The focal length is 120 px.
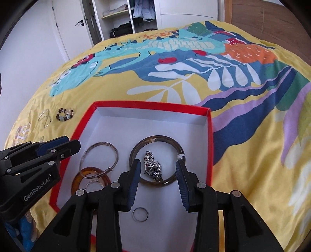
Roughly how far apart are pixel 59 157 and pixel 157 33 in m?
0.994

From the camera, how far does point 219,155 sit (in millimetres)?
148

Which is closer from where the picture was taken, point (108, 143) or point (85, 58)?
point (108, 143)

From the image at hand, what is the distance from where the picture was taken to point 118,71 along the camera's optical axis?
32.6 cm

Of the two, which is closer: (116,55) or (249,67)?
(249,67)

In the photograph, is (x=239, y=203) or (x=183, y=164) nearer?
(x=239, y=203)

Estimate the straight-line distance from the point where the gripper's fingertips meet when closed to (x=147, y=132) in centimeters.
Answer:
7.1

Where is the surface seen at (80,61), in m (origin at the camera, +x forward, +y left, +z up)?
(0.570, 0.520, 0.474)

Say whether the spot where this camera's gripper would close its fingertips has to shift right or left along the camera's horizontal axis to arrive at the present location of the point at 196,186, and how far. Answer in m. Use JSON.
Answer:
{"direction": "right", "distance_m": 0.026}

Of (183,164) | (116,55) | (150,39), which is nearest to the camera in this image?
(183,164)

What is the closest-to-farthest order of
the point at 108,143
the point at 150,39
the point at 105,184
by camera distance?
the point at 105,184, the point at 108,143, the point at 150,39

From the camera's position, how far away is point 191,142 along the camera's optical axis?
0.166 m

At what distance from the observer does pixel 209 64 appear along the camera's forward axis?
0.957 ft

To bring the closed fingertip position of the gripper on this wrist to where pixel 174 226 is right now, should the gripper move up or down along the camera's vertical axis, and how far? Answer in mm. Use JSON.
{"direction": "down", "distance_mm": 77}

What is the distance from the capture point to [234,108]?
0.185 m

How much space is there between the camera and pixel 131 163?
0.520 ft

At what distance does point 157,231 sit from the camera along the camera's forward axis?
10.8 centimetres

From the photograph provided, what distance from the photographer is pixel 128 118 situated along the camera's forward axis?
208mm

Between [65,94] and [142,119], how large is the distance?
1.122 feet

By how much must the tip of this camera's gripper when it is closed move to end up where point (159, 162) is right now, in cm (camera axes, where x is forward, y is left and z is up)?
(2.9, 0.0, -0.4)

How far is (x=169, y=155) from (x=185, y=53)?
1.240 ft

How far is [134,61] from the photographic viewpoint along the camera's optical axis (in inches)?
14.08

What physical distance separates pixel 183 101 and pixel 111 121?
0.140 metres

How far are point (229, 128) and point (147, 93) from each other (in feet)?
0.566

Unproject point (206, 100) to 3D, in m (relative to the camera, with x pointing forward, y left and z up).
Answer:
(0.213, -0.093, 0.062)

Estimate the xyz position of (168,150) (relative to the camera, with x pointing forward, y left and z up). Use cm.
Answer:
(16.6, -1.5, -2.5)

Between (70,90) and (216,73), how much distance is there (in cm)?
47.3
